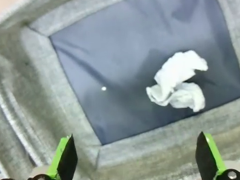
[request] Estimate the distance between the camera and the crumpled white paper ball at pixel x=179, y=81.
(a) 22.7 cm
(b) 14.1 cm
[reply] (a)
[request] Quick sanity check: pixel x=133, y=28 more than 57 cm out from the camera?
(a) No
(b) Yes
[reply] (a)
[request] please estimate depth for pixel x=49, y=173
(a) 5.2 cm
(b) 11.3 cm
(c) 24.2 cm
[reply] (b)
